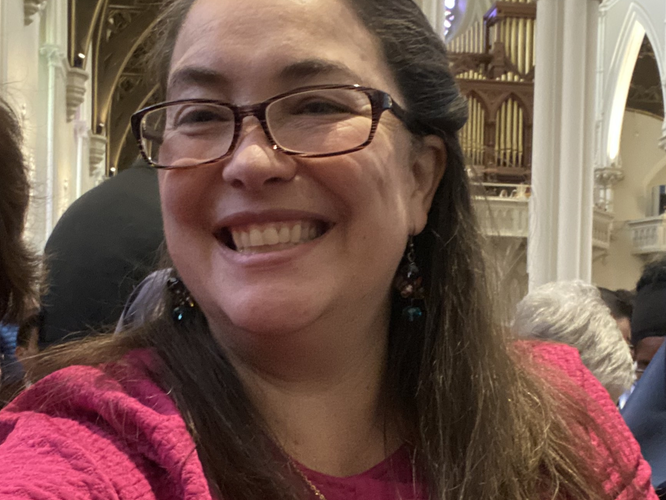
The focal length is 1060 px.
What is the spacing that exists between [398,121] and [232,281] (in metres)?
0.26

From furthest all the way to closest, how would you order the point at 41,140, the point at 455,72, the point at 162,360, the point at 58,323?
the point at 41,140, the point at 58,323, the point at 455,72, the point at 162,360

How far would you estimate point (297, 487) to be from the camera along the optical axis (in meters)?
1.02

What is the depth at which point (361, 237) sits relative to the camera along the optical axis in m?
1.12

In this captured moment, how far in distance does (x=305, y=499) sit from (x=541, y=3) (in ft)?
24.9

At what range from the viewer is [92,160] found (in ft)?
67.0

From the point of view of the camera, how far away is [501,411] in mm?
1169

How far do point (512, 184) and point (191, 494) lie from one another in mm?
18263

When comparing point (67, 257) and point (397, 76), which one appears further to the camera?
point (67, 257)

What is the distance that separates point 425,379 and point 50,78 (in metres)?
14.1

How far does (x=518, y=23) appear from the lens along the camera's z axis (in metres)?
20.6

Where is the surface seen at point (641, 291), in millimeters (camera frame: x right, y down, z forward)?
(1113, 153, 3822)

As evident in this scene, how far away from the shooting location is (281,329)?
108 centimetres

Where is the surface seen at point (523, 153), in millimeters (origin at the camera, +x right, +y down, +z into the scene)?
(3444, -1710, 19462)

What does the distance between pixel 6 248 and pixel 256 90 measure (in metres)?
0.50

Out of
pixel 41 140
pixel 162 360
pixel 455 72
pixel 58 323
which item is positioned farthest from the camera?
pixel 41 140

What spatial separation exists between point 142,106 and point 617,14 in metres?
21.7

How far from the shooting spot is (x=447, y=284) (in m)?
1.29

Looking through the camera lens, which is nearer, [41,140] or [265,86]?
[265,86]

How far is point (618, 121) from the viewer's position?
21906 mm

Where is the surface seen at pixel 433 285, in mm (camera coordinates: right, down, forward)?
(124, 45, 1301)

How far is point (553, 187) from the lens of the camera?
26.4 feet
